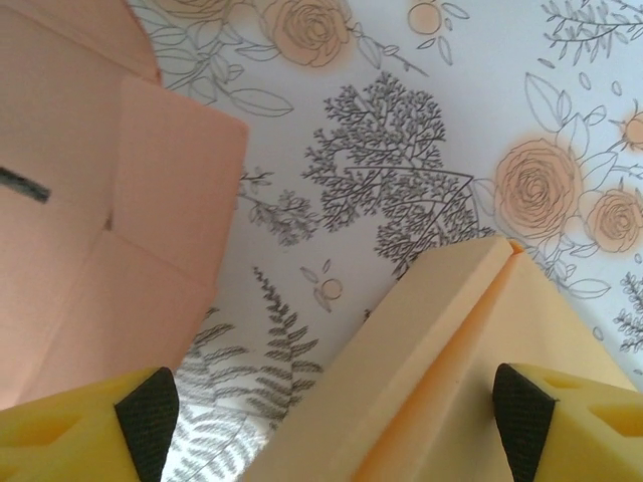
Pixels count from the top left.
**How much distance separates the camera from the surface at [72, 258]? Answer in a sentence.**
Along the camera's viewing axis, the surface at [72, 258] is 111 mm out.

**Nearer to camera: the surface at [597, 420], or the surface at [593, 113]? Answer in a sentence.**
Between the surface at [597, 420] and the surface at [593, 113], the one that comes first in depth is the surface at [597, 420].

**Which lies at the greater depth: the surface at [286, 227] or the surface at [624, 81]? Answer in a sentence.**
Ranking the surface at [286, 227] and the surface at [624, 81] by depth, the farther comes out as the surface at [624, 81].

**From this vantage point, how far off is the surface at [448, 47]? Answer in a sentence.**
From the viewpoint of this photo, the surface at [448, 47] is 142 mm away.

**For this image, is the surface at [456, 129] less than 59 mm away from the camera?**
No

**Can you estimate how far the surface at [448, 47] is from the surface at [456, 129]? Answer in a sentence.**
The estimated distance from the surface at [448, 47] to the surface at [456, 129] is 29 mm.

